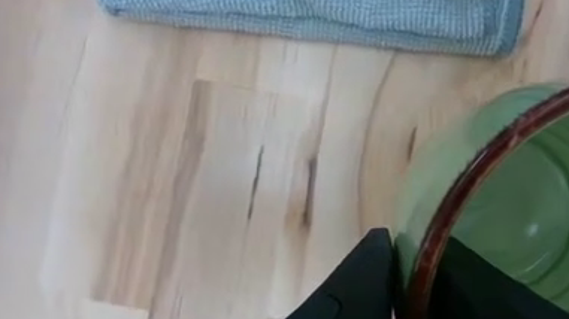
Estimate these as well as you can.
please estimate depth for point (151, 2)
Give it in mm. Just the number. 178
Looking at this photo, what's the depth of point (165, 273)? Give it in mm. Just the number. 194
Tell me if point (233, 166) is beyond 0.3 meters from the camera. No.
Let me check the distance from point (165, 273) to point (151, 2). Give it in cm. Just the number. 10.0
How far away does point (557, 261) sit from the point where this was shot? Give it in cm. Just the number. 14.7
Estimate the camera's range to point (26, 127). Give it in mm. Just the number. 200
